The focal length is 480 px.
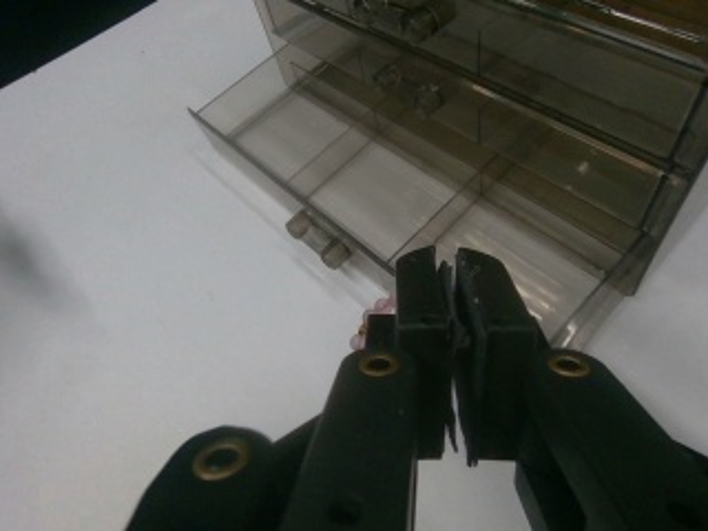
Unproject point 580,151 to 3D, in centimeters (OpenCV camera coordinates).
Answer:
(7.8, -3.9, 15.9)

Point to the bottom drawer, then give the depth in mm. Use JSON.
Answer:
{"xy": [394, 211], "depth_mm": 238}

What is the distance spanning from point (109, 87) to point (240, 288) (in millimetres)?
217

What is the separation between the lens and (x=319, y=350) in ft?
0.679

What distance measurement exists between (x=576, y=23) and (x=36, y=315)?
269 mm

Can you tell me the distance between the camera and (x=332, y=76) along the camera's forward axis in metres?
0.259

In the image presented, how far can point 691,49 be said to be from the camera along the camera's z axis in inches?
4.39

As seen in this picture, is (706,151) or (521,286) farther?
(521,286)

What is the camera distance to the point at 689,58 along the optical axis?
110 mm

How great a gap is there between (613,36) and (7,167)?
355mm

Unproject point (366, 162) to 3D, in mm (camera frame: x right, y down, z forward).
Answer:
(7, -55, 259)

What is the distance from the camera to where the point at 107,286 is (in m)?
0.253

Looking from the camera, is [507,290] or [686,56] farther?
[686,56]

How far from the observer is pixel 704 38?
0.369 feet

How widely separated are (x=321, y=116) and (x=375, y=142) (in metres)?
0.043

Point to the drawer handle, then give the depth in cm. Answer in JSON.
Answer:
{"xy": [319, 240], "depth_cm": 22.5}

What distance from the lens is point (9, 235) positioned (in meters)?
0.290

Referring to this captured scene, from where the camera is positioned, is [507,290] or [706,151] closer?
[507,290]

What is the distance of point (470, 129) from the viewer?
199mm
